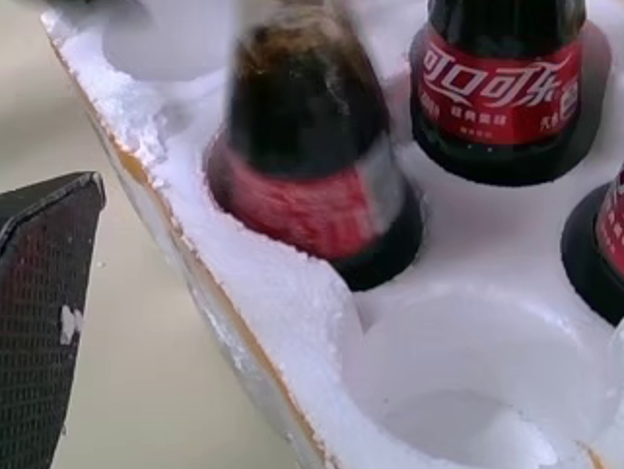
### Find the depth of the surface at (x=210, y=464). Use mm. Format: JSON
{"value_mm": 264}

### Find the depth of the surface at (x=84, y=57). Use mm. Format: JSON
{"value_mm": 261}

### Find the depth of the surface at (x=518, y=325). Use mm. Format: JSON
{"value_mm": 218}

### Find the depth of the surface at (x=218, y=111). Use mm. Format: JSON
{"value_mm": 240}

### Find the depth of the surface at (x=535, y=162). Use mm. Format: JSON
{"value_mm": 240}

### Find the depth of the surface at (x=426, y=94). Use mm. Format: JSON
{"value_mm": 242}

